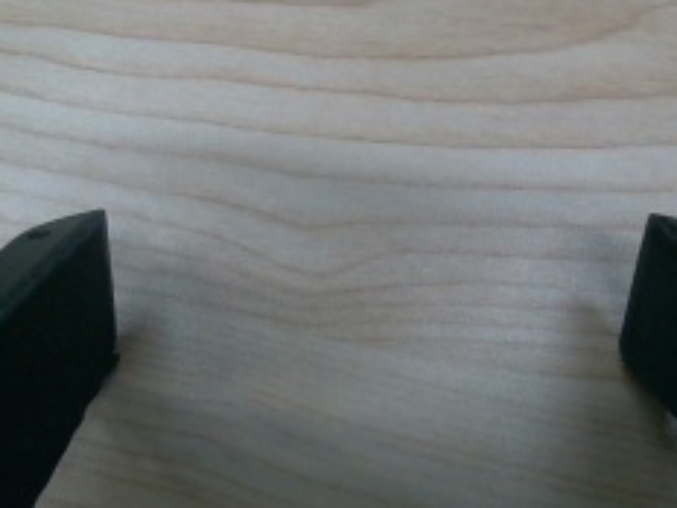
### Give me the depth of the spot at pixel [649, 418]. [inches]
3.9 in

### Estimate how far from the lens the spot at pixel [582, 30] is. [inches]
5.2 in

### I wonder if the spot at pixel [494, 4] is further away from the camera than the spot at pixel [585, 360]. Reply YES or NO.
YES

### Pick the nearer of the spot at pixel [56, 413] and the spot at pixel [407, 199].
the spot at pixel [56, 413]

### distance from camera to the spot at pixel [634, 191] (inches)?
4.6 in

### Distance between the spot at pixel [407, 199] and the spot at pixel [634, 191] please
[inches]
1.6 in

